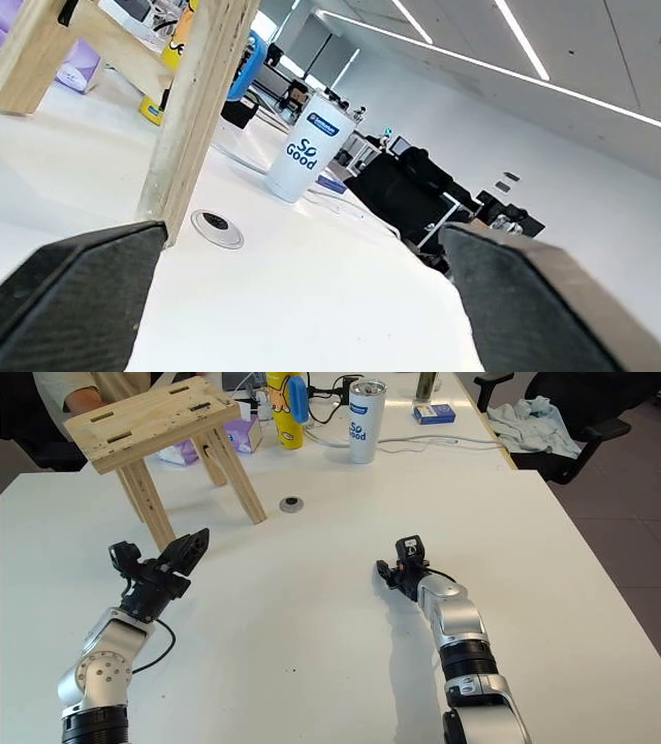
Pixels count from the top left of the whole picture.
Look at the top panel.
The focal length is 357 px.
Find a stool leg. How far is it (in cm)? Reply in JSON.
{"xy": [202, 76], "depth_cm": 20.9}
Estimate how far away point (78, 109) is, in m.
0.396
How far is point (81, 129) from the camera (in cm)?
36.0
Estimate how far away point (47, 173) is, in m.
0.269
